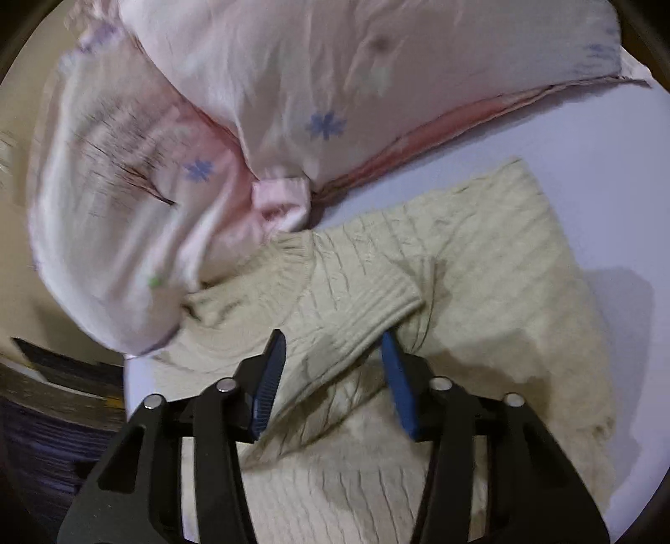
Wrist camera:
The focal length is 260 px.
What is the distance between the camera and the pillows at pixel (210,126)? Answer in m. Tell me briefly.
Roughly 0.15 m.
What's the front-to-back distance from the sweater at pixel (482,301) to pixel (289,436), relative to the camera? Answer in m. Tell me briefly.
0.04 m, approximately.
Tell me how far it is between the pillows at pixel (210,126) and the sweater at pixel (482,301). Answer in m. Tell me briefly.
About 0.21 m apart.
